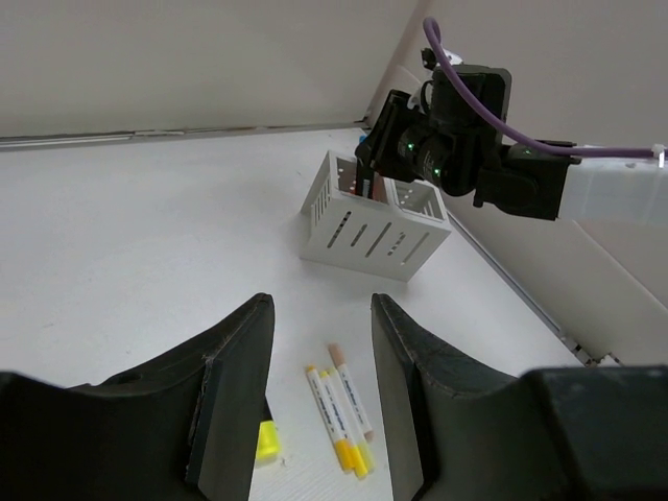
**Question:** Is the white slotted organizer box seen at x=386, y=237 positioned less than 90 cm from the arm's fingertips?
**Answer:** Yes.

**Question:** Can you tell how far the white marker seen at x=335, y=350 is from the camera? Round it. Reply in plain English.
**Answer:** The estimated depth of the white marker seen at x=335, y=350 from the camera is 53 cm.

